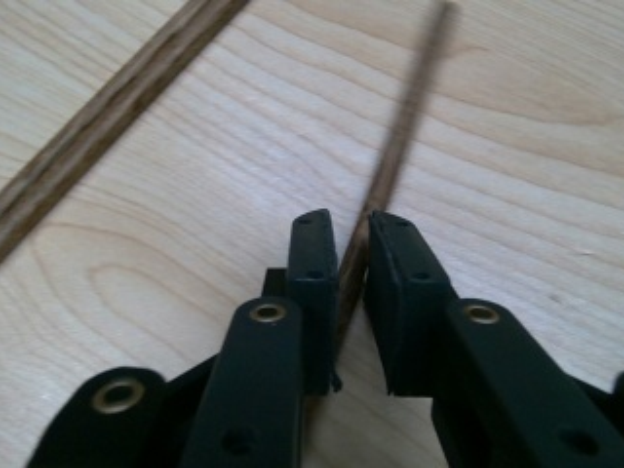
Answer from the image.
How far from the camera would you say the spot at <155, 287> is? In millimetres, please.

Roughly 112 mm

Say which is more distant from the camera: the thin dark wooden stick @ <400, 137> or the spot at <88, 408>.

The thin dark wooden stick @ <400, 137>

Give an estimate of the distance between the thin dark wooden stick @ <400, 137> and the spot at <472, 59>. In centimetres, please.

Roughly 4.2 cm

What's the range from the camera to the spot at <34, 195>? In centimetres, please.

Roughly 12.0 cm

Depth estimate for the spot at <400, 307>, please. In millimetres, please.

Roughly 74 mm

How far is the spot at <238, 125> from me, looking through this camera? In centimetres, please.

Roughly 13.2 cm

